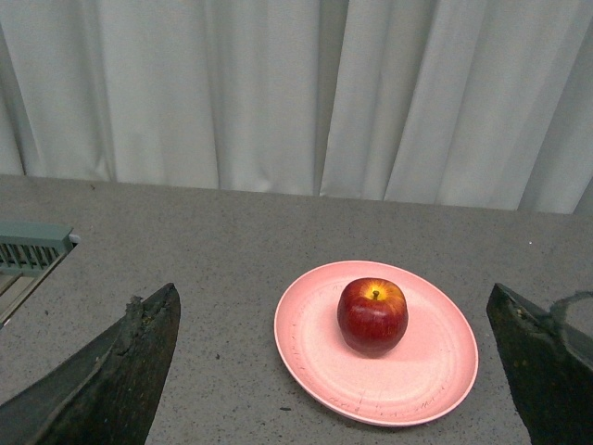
Query: i wonder if the apple is wider than 4 cm
[1] No [2] Yes
Result: [2]
Query: In three-dimensional space, how far apart are the grey vented fixture at (27, 249) and the apple at (373, 316)?
[1] 7.9 cm [2] 57.2 cm [3] 29.6 cm [4] 15.3 cm
Result: [2]
Query: From the camera, how far is the plate?
[1] 21.9 cm [2] 12.0 cm [3] 39.9 cm [4] 6.6 cm
Result: [3]
